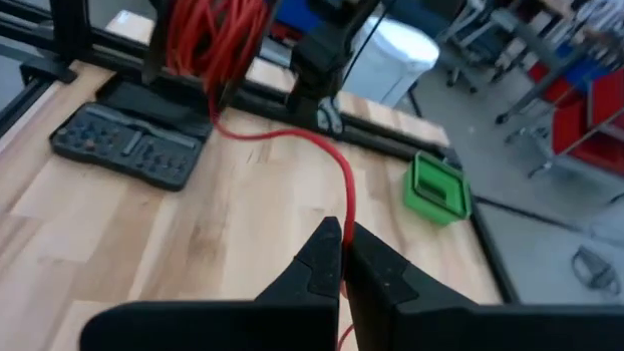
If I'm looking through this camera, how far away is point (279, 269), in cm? 40.3
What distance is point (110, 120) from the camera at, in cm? 41.7
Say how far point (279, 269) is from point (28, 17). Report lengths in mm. 526
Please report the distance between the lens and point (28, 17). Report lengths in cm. 48.3
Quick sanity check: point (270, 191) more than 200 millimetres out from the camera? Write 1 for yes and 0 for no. 1
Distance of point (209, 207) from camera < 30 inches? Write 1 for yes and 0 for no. 1
